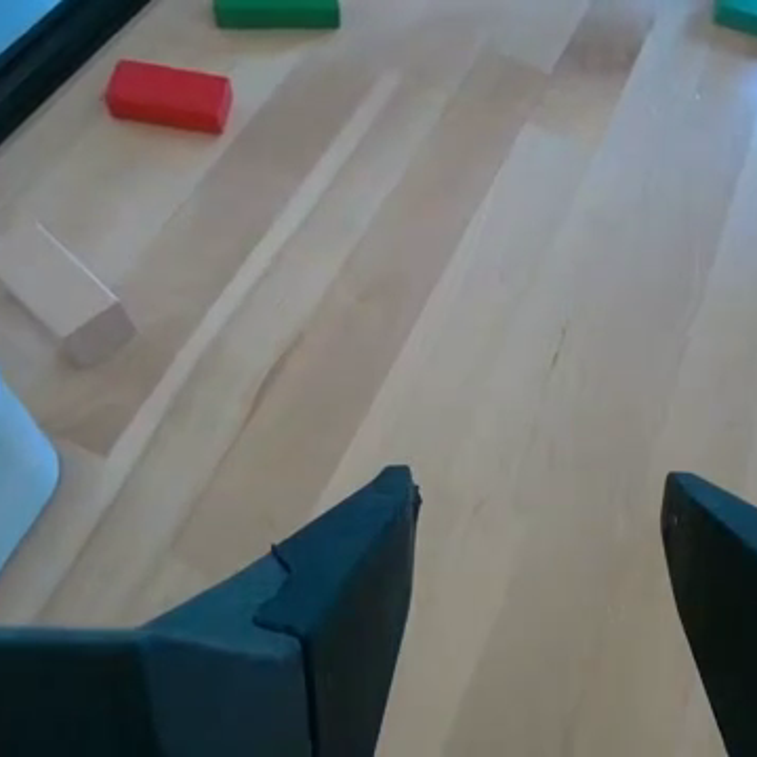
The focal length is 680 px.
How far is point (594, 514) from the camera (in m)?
0.332
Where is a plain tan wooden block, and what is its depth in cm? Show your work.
Position in the image: (36, 266)
Opposite edges: (9, 234), (114, 351)
Apparent size = √((114 − 9)² + (351 − 234)²) = 157 px
True size ≈ 6.9 cm
Depth = focal length × true size ÷ apparent size = 680 × 6.9 ÷ 157 = 29.9 cm
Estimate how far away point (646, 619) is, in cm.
31.6
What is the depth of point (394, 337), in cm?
35.4
